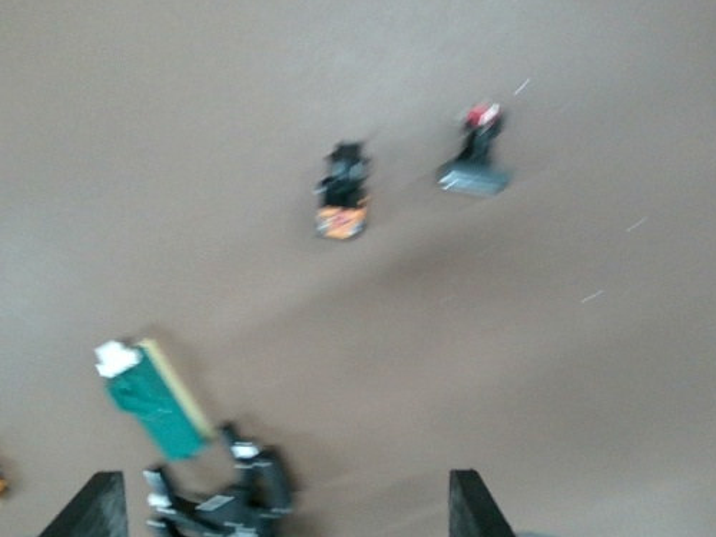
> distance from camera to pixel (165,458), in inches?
About 22.2 inches from the camera.
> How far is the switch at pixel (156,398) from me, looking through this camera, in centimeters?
50.1 centimeters, roughly.
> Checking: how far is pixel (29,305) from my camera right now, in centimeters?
Pixel (29,305) sits about 52.9 centimeters away.
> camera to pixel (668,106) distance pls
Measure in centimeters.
43.4 centimeters, roughly.
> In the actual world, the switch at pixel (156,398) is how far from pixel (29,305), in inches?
I get 6.5 inches.
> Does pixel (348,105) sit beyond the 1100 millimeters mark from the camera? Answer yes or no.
no
